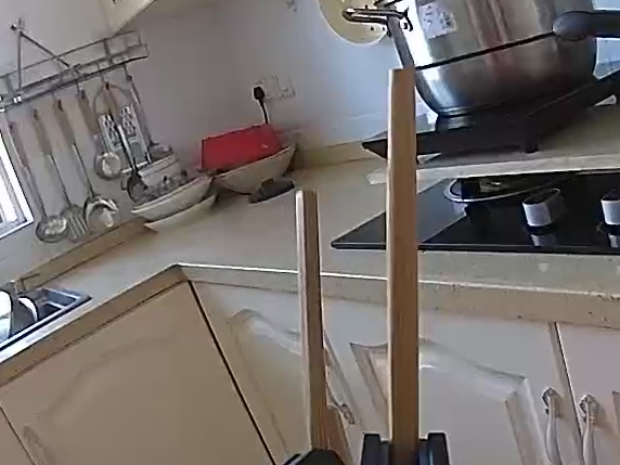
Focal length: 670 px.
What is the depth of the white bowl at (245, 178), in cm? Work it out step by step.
Actual span ≈ 18.9 cm
Edge pixels: (224, 187), (292, 159)
Span in pixels = sqrt((292 - 224)^2 + (187 - 159)^2) = 74 px
Depth = focal length * actual span / span in pixels = 670 * 18.9 / 74 = 171.1 cm
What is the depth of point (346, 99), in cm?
154.0
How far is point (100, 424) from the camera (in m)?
1.083
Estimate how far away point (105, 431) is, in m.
1.090
